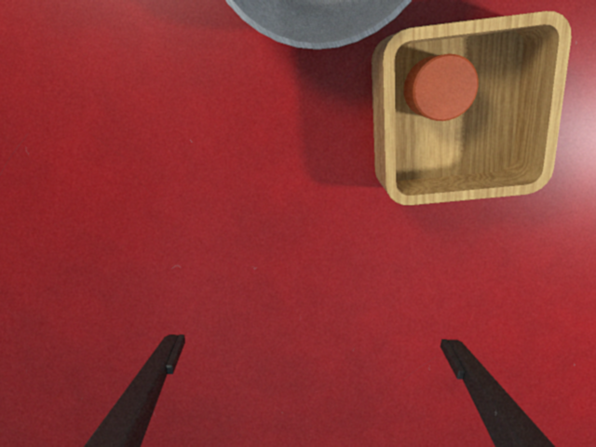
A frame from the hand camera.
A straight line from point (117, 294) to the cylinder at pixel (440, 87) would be 12.4 inches long.
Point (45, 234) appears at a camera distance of 13.1 inches.
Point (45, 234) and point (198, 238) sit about 5.3 inches from each other.
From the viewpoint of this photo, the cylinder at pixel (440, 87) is 10.1 inches away.
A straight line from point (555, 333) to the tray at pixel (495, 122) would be 8.2 inches long.
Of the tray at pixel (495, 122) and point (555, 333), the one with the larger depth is point (555, 333).
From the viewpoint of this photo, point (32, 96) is 11.5 inches away.
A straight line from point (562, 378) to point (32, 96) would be 20.6 inches long.
